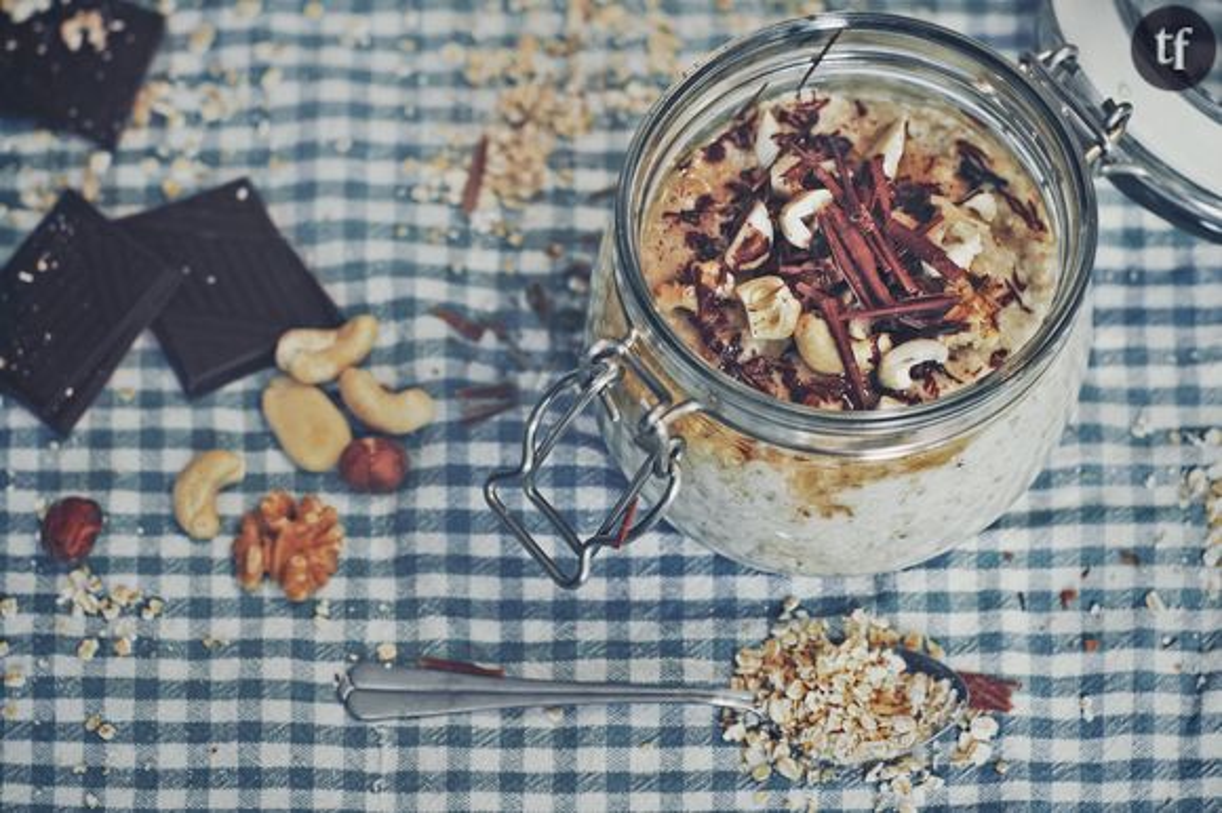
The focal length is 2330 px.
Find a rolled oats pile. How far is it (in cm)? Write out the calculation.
Pixel: (831, 698)
Edges: (725, 715), (953, 689)
Apparent size = sqrt((953 - 725)^2 + (715 - 689)^2) = 229 px
Physical size ≈ 5.1 cm
Distance = focal length * physical size / apparent size = 2330 * 5.1 / 229 = 51.9 cm
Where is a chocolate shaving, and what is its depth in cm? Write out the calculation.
Pixel: (845, 350)
Edges: (826, 298), (864, 407)
Apparent size = sqrt((864 - 826)^2 + (407 - 298)^2) = 115 px
Physical size ≈ 2.2 cm
Distance = focal length * physical size / apparent size = 2330 * 2.2 / 115 = 44.6 cm
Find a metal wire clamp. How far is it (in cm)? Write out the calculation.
Pixel: (645, 439)
Edges: (546, 571), (633, 335)
Apparent size = sqrt((633 - 546)^2 + (571 - 335)^2) = 252 px
Physical size ≈ 4.9 cm
Distance = focal length * physical size / apparent size = 2330 * 4.9 / 252 = 45.3 cm
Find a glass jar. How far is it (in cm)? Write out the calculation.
Pixel: (807, 451)
Edges: (574, 584), (1041, 66)
Apparent size = sqrt((1041 - 574)^2 + (584 - 66)^2) = 697 px
Physical size ≈ 14.0 cm
Distance = focal length * physical size / apparent size = 2330 * 14.0 / 697 = 46.8 cm
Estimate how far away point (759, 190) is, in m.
0.47
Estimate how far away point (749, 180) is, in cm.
47.4
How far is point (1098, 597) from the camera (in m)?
0.54
